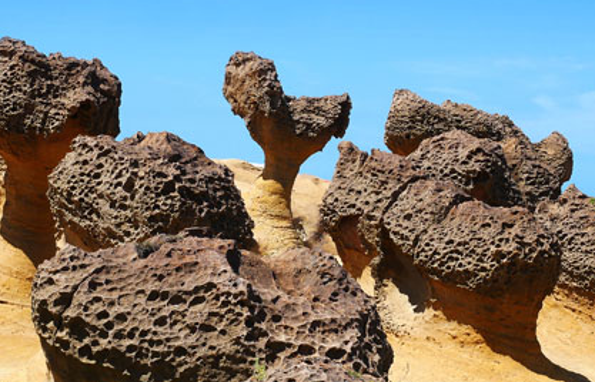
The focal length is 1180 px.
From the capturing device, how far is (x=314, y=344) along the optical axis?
719 centimetres

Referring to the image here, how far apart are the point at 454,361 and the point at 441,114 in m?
7.20

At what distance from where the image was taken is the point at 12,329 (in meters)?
13.3

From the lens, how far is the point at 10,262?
557 inches

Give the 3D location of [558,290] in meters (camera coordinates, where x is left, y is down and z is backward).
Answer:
(-3.18, 1.21, -14.50)

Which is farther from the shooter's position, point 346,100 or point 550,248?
point 346,100

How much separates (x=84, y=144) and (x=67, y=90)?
3.26 meters

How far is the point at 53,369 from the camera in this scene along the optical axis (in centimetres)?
794

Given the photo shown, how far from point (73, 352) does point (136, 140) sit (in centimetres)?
410

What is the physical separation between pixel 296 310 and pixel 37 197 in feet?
25.3

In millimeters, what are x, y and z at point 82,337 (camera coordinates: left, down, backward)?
(1373, 931, -7474)

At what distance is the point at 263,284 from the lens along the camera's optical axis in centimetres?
779

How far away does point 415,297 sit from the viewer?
1266cm

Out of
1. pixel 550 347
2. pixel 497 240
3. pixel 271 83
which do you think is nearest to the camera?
pixel 497 240

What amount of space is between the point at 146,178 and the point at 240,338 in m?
3.61

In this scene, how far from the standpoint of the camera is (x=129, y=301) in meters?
7.36

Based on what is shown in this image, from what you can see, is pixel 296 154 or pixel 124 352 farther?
pixel 296 154

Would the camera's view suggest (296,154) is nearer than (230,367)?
No

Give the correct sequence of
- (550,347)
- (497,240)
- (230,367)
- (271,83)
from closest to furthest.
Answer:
(230,367), (497,240), (550,347), (271,83)

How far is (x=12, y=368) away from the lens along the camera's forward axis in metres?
11.7

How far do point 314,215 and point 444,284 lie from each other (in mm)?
11318

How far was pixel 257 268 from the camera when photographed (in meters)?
7.99

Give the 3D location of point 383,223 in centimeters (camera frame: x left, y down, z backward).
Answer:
(-92, 35, -1278)
